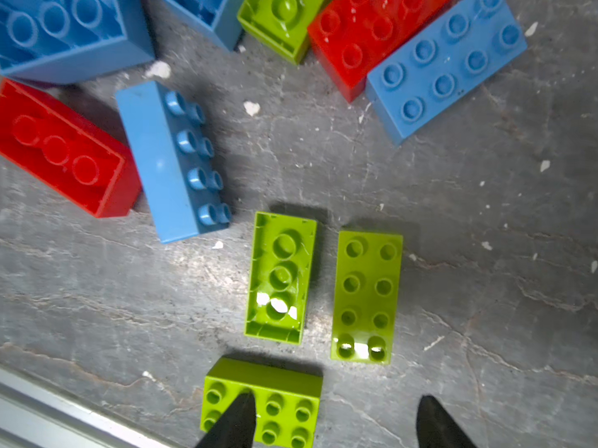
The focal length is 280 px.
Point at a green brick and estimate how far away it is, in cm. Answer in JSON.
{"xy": [284, 237], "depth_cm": 14.9}
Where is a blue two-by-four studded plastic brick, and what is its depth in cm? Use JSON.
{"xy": [469, 44], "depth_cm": 12.3}
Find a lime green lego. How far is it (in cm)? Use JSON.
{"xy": [369, 252], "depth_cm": 13.7}
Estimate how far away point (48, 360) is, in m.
0.175
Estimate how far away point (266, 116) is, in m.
0.148
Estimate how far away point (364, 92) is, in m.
0.144
